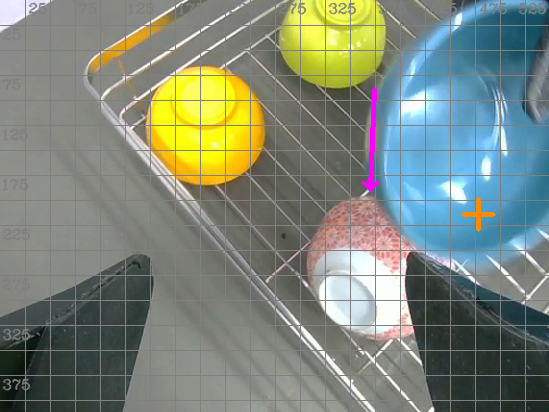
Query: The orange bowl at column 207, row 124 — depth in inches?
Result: 14.1 inches
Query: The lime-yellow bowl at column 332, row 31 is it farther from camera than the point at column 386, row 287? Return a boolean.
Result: True
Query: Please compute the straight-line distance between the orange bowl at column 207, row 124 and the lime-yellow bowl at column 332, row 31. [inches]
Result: 6.2 inches
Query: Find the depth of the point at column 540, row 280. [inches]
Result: 17.0 inches
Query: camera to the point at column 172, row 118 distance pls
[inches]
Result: 14.2 inches
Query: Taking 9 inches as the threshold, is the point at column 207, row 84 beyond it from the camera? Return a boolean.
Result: True
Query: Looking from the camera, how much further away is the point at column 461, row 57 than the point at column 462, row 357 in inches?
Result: 4.2 inches
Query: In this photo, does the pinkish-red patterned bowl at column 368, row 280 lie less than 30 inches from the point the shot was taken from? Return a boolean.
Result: True
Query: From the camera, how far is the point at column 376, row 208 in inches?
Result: 12.3 inches
